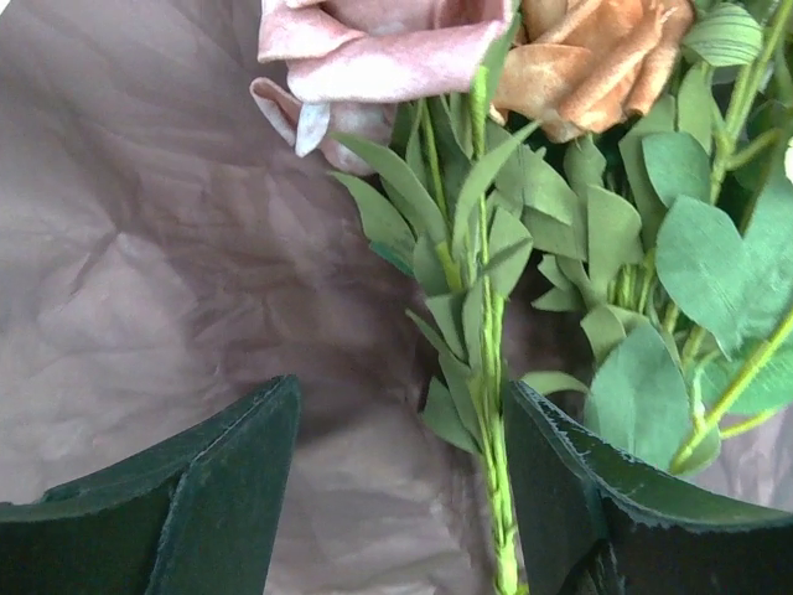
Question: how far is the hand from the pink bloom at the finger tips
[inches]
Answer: 3

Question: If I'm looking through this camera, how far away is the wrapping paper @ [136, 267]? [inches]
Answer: 6

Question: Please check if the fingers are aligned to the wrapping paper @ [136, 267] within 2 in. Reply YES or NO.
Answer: NO

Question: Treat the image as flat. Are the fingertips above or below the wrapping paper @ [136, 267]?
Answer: below

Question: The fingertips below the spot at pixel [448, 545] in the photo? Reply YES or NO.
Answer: NO

